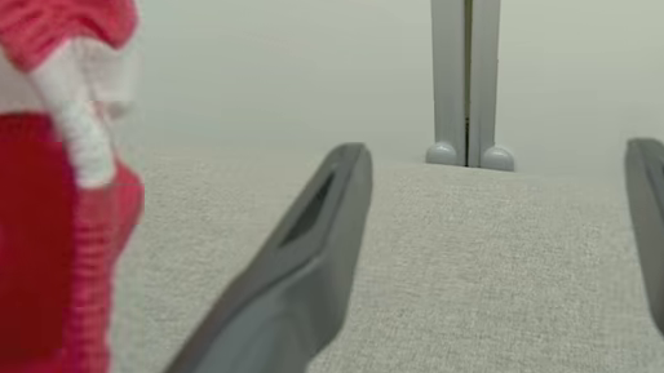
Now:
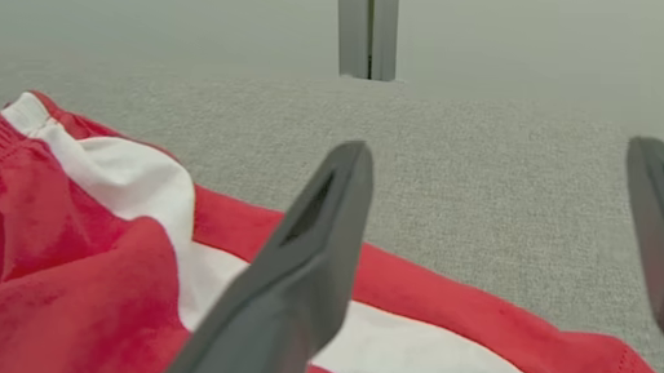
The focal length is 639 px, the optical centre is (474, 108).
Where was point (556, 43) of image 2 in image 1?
out of view
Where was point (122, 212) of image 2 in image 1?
out of view
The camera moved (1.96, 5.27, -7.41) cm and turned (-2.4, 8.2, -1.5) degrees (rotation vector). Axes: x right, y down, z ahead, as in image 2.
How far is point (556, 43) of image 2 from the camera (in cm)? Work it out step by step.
In image 1: out of view, so can't triangulate
Depth by eye ≈ 80.7 cm
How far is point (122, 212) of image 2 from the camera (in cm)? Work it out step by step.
In image 1: out of view, so can't triangulate
Depth by eye ≈ 25.2 cm
